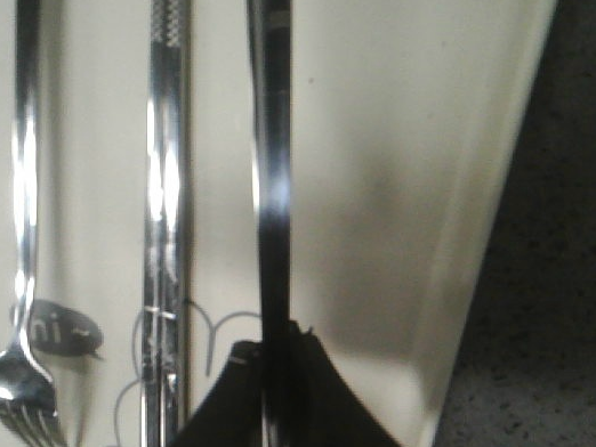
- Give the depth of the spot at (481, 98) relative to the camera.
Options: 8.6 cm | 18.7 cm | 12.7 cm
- 12.7 cm
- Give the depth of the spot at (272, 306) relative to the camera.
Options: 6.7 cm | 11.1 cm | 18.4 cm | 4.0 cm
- 11.1 cm
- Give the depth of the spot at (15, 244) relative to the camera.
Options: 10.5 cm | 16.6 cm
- 16.6 cm
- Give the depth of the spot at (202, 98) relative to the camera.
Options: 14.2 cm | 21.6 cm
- 14.2 cm
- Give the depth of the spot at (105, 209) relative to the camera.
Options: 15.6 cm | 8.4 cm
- 15.6 cm
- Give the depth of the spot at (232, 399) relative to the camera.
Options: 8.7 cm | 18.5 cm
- 8.7 cm
